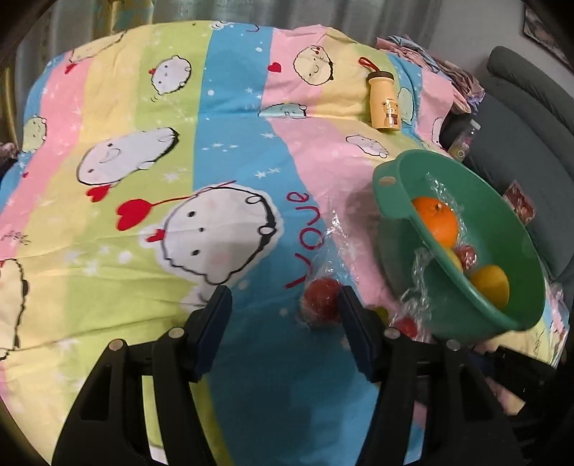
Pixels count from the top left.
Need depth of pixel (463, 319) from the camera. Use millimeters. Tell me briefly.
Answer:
Judging by eye, pixel (463, 319) is 98 mm from the camera.
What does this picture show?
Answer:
Black gripper fingers reach over a colourful cartoon-print cloth, near a green bowl of fruit-like items and some red ones in clear plastic.
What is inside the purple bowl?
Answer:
The bowl is green; it holds orange, yellow and red fruit-like items.
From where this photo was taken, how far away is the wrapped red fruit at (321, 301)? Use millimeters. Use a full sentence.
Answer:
The wrapped red fruit at (321, 301) lies at roughly 117 mm from the camera.
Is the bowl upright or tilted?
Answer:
Tilted
